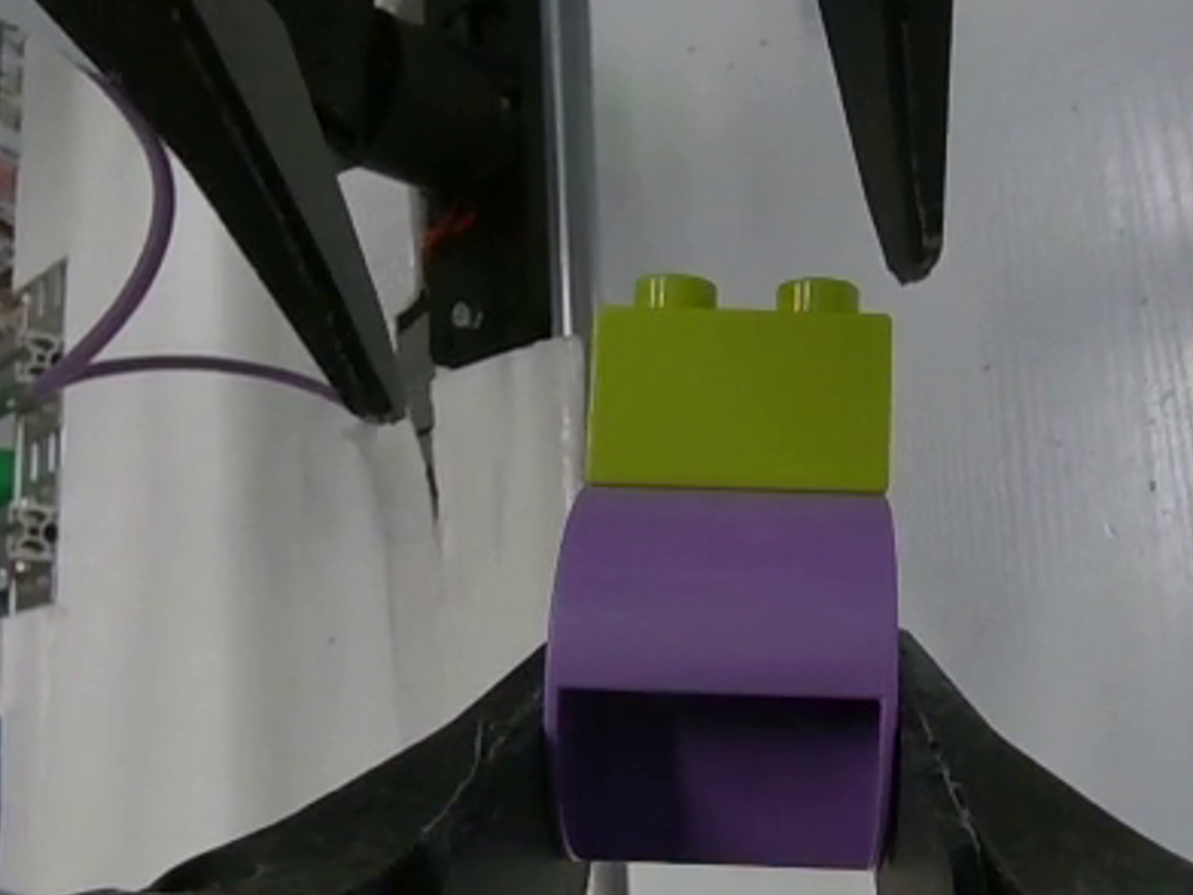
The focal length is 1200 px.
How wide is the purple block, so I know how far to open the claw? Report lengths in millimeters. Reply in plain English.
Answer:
Roughly 31 millimetres.
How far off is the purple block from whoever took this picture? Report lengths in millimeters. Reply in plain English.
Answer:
108 millimetres, roughly.
